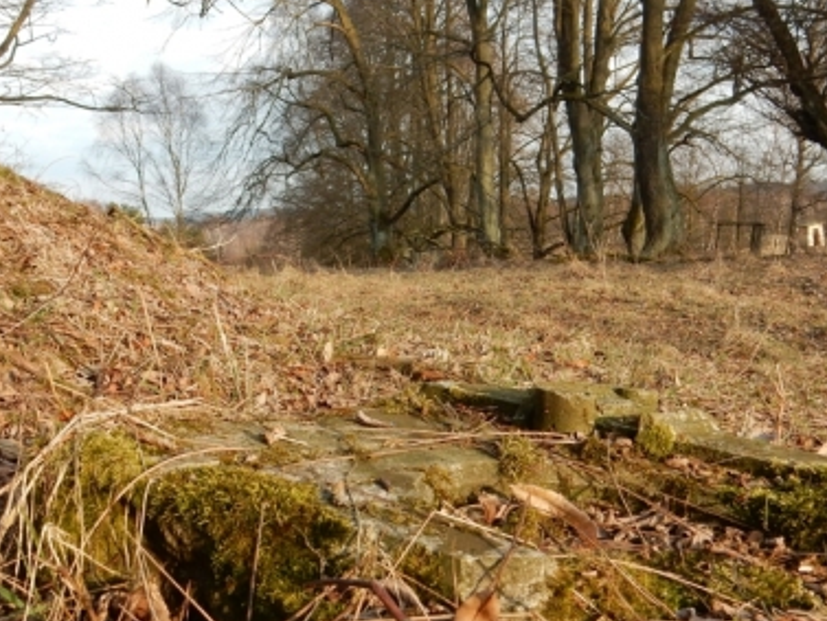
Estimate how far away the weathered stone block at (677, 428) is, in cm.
250.6
